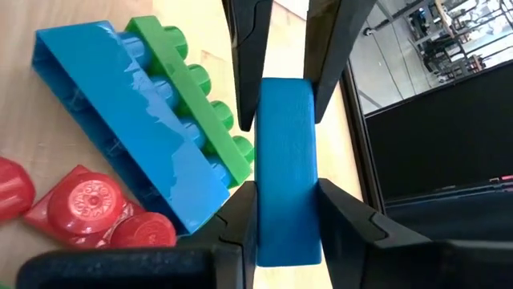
Determine the distance from the slim blue bar seen at (285, 163) to the big blue brick seen at (90, 59). Best guess: 12 centimetres.
What's the depth of the big blue brick seen at (90, 59) in this frame? Around 13 centimetres.
What's the range from the camera to the slim blue bar seen at (285, 163)? Depth: 10 centimetres.
Measure the width of the slim blue bar seen at (285, 163) from the image. Just about 2 centimetres.
What would a ruler say the slim blue bar seen at (285, 163) is, lengthwise? Probably 7 centimetres.
